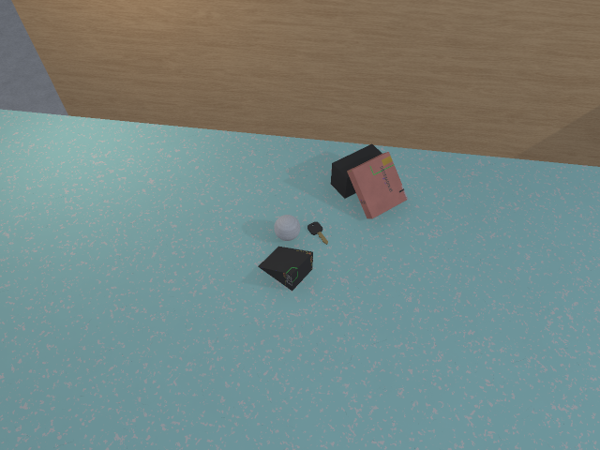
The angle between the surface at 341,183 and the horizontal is 89 deg.
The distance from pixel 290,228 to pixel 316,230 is 6 centimeters.
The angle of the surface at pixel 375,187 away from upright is 47 deg.
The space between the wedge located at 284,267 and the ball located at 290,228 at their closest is 1 centimeter.
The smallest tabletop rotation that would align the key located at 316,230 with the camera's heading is 30 deg.
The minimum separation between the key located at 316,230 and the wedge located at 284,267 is 5 centimeters.
